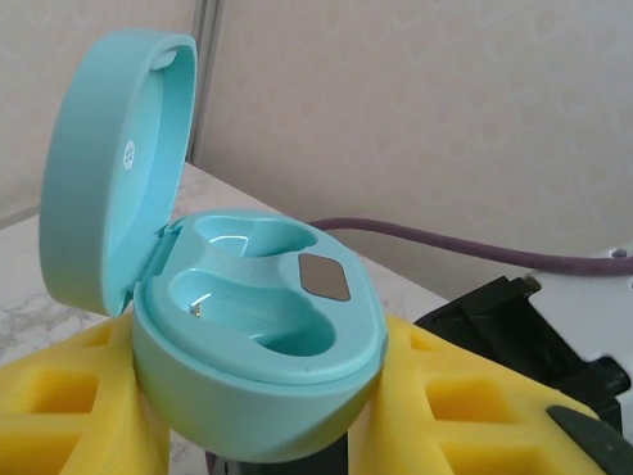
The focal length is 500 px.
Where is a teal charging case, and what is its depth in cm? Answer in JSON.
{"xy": [249, 371], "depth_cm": 6.0}
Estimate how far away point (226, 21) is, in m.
0.839
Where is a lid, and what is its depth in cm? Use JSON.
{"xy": [118, 146], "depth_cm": 6.5}
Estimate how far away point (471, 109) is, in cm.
67.6
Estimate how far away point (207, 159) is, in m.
0.958
